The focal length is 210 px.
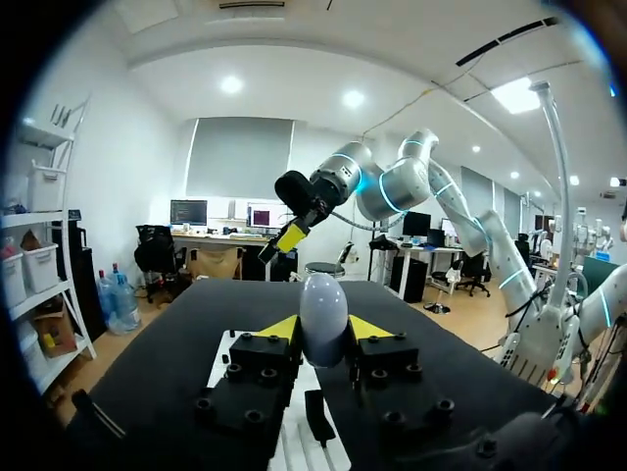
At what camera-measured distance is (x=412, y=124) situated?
96.20 inches

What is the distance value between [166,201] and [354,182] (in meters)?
3.135

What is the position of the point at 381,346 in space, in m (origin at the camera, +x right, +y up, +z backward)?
(0.024, -0.044, -0.075)

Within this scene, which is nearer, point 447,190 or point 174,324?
point 174,324

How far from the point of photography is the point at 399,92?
69.00 inches

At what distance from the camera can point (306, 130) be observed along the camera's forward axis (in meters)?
2.878

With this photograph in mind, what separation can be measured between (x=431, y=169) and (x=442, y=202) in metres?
0.124

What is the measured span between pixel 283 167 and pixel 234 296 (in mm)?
2630

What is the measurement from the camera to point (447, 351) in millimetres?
310

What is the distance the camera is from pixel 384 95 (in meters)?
1.881

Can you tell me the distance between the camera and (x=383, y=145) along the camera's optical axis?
297.0cm

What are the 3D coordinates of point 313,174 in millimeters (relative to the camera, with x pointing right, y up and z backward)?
(-21, 137, -421)

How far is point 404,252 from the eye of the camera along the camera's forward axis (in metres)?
2.637

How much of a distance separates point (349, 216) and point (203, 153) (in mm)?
2482

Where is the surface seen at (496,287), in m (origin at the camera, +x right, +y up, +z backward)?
(3.377, -0.927, -2.889)

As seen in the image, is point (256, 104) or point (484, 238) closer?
point (484, 238)

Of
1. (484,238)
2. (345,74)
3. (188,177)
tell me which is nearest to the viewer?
(484,238)

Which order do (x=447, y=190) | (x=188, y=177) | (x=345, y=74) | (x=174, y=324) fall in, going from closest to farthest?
(x=174, y=324) → (x=447, y=190) → (x=345, y=74) → (x=188, y=177)

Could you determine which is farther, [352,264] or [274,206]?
[352,264]

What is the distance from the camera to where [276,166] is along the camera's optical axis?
9.279 feet

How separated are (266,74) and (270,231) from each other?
2.025 m

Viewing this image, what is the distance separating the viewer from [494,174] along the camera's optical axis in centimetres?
342.1

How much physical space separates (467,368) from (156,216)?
3272 mm
